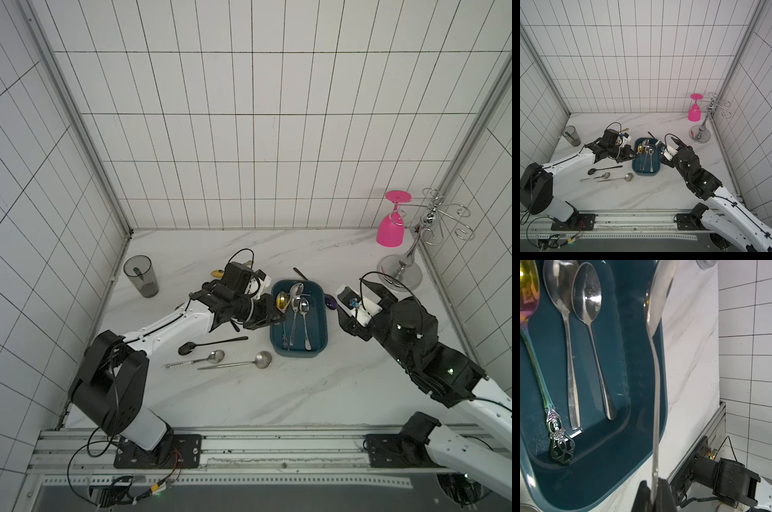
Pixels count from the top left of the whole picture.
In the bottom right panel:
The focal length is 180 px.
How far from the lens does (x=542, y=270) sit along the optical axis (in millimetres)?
160

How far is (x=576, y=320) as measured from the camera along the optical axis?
0.191 meters

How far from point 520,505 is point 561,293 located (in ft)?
0.603

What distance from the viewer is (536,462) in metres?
0.174

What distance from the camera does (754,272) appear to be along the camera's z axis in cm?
48.9

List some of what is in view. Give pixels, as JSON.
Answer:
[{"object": "silver spoon", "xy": [658, 310]}]

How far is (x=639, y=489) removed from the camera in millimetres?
79

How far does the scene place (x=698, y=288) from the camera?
417 mm

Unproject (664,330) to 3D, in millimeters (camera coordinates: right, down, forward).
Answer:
(36, -97, 329)

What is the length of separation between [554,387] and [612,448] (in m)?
0.099

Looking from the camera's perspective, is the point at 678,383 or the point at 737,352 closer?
the point at 678,383

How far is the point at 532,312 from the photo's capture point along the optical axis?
15.0cm

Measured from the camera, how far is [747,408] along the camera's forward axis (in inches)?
25.03

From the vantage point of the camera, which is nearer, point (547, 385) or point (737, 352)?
point (547, 385)

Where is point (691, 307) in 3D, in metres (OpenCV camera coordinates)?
(0.104, -0.168, 0.401)

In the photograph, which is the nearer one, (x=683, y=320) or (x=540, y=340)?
(x=540, y=340)

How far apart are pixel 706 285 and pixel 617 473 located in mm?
456

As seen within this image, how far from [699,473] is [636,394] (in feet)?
1.006
